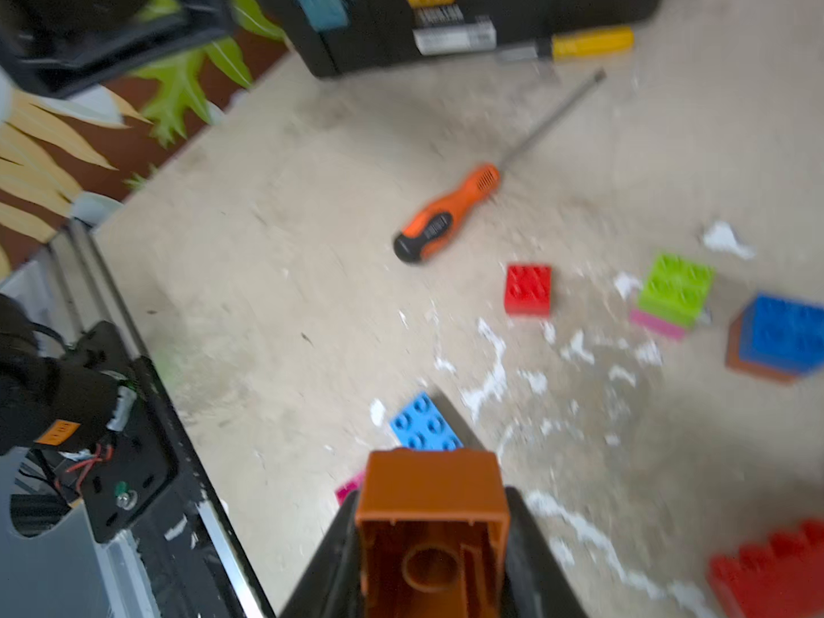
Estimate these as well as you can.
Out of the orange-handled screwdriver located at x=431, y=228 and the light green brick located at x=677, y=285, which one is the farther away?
The orange-handled screwdriver
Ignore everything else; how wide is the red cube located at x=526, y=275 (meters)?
0.031 m
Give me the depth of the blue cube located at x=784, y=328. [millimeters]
204 mm
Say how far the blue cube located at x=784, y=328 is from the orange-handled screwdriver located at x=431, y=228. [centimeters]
22.4 cm
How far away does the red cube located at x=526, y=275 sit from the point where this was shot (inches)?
11.0 in
